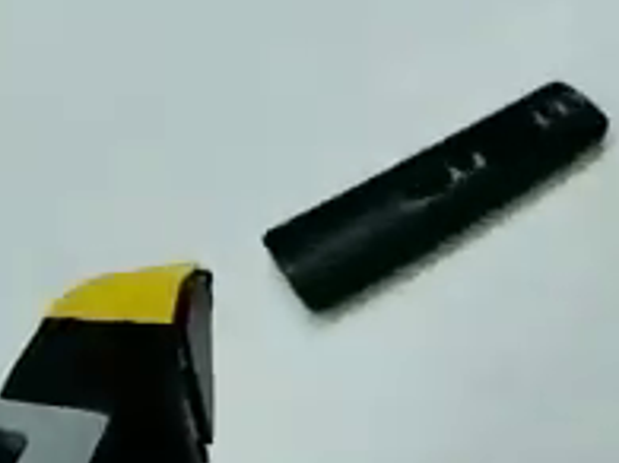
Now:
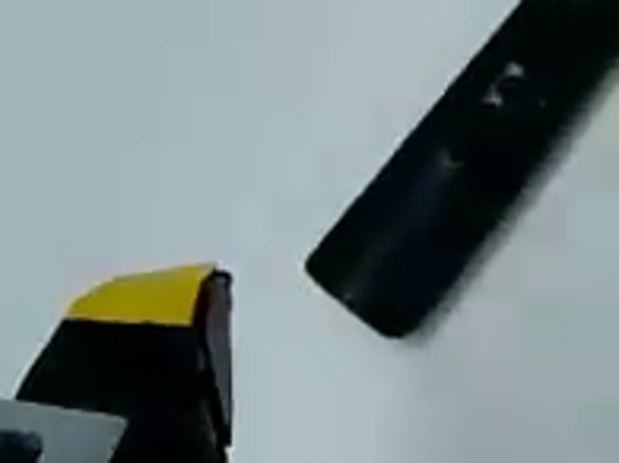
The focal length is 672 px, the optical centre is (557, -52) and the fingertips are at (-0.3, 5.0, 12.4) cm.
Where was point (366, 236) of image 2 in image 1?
[323, 231]
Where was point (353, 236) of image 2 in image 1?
[313, 228]
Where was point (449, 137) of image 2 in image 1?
[407, 185]
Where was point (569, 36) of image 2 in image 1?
[526, 146]
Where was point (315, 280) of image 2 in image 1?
[269, 249]
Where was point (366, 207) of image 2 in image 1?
[329, 211]
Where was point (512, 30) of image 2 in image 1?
[482, 129]
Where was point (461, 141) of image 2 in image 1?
[418, 190]
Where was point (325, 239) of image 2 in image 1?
[288, 222]
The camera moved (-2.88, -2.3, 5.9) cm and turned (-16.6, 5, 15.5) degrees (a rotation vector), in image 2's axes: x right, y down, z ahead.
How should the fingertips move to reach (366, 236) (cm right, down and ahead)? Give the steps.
In image 1: (323, 231)
Lens distortion: too large to triangulate
Depth ≈ 17.3 cm
Right of the camera ≈ -5.4 cm
Down from the camera ≈ 8.2 cm
From the fingertips = (right, down, depth) − fingertips = (-5.4, 8.2, 17.3) − (-0.3, 5.0, 12.4) = (-5.1, 3.2, 4.9) cm
If I closed now, would that point be between the fingertips? no
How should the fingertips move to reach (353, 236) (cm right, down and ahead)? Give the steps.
In image 1: (313, 228)
Lens distortion: too large to triangulate
Depth ≈ 17.3 cm
Right of the camera ≈ -5.8 cm
Down from the camera ≈ 8.2 cm
From the fingertips = (right, down, depth) − fingertips = (-5.8, 8.2, 17.3) − (-0.3, 5.0, 12.4) = (-5.5, 3.2, 4.9) cm
If I closed now, would that point be between the fingertips? no
